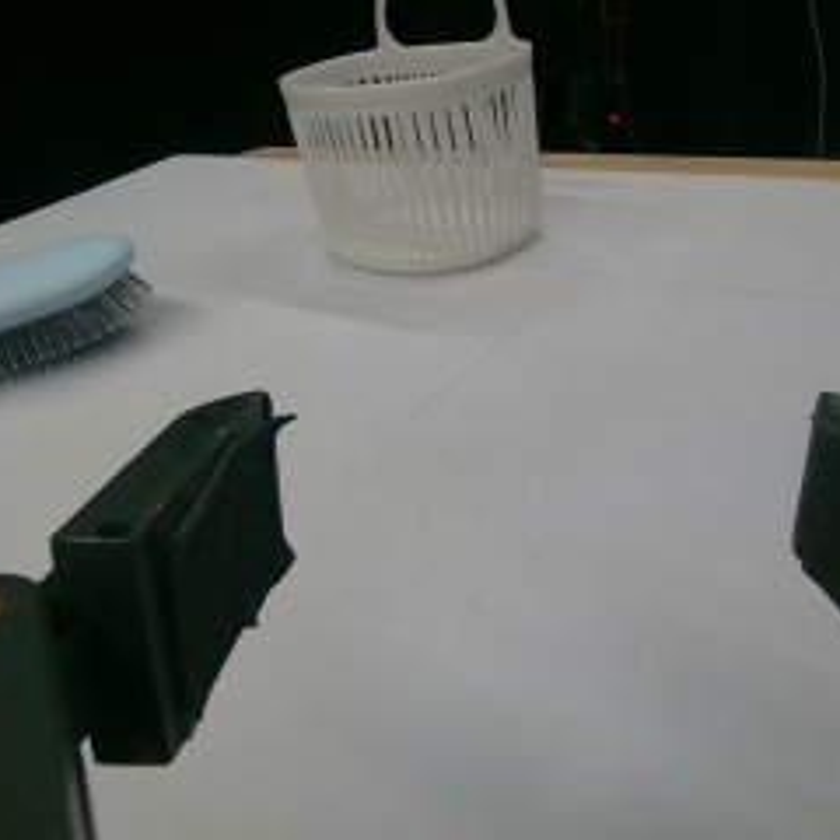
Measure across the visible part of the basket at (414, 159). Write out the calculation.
Actual size ≈ 11.7 cm
Opposite edges: (300, 146), (537, 126)
Apparent size = sqrt((537 - 300)^2 + (146 - 126)^2) = 238 px
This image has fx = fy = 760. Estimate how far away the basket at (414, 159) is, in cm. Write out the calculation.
Distance = focal length * actual size / apparent size = 760 * 11.7 / 238 = 37.4 cm
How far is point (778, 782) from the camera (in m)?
0.15
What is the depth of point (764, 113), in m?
1.57
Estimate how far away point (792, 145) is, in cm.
157.3
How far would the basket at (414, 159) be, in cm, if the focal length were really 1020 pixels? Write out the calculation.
Distance = focal length * actual size / apparent size = 1020 * 11.7 / 238 = 50.1 cm
